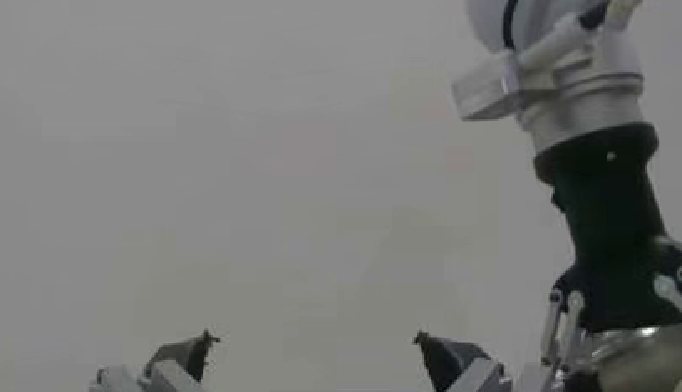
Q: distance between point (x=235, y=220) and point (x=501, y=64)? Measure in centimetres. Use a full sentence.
Point (x=235, y=220) and point (x=501, y=64) are 38.4 centimetres apart.
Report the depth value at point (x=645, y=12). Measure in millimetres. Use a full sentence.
Point (x=645, y=12) has a depth from the camera of 761 millimetres.
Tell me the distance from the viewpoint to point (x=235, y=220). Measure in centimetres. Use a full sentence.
Point (x=235, y=220) appears at a camera distance of 62.8 centimetres.
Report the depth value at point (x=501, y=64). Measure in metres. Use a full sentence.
Relative to the camera, point (x=501, y=64) sits at a depth of 0.326 metres.
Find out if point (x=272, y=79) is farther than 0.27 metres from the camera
yes
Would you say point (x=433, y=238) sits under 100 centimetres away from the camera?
yes
